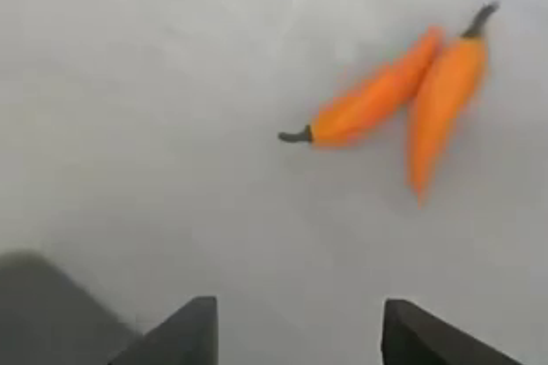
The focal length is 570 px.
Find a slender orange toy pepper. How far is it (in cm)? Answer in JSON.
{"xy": [360, 110], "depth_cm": 19.5}
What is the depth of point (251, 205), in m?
0.222
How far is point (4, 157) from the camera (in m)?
0.241
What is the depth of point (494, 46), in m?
0.190
